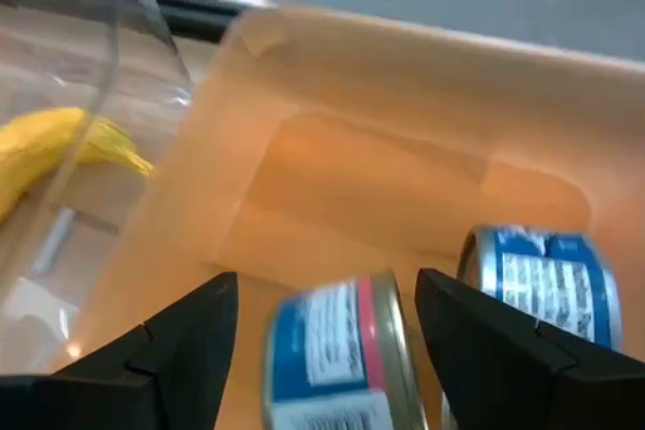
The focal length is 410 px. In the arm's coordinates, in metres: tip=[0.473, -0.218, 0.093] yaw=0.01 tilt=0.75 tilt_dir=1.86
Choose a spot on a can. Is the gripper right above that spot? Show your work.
Can: pixel (342, 406)
Spot straight below the gripper: (346, 304)
Error right in the image ≈ -0.001 m
Error up in the image ≈ -0.029 m
Image right, in the arm's axes = (cos(yaw), sin(yaw)) = (cos(0.01), sin(0.01)) = (1.000, 0.010)
Image up, in the arm's axes = (-sin(yaw), cos(yaw)) = (-0.010, 1.000)
Move = error right × image right + error up × image up = -0.001 × (1.000, 0.010) + (-0.029) × (-0.010, 1.000) = (-0.001, -0.029) m
Target = tip + move = (0.473, -0.218) + (-0.001, -0.029) = (0.472, -0.247) m
Distance to move = √((-0.001)² + (-0.029)²) = 0.029 m
Lined up (within 0.02 m)? 0.029 ≥ 0.02, so no
